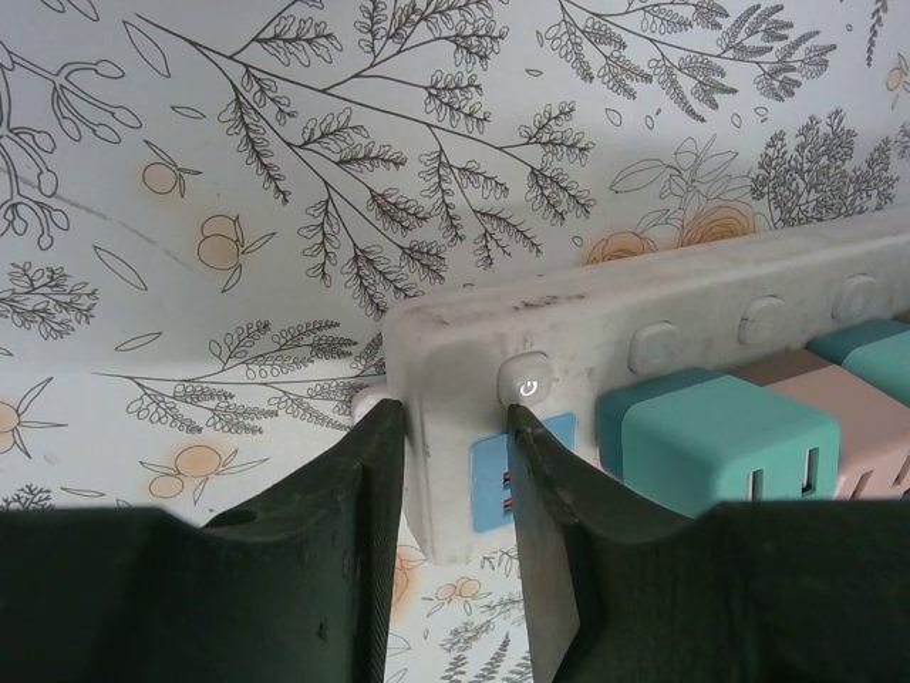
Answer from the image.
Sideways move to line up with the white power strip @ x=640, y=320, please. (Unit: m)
right by 0.052 metres
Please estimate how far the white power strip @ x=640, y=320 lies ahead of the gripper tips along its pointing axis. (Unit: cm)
2.4 centimetres
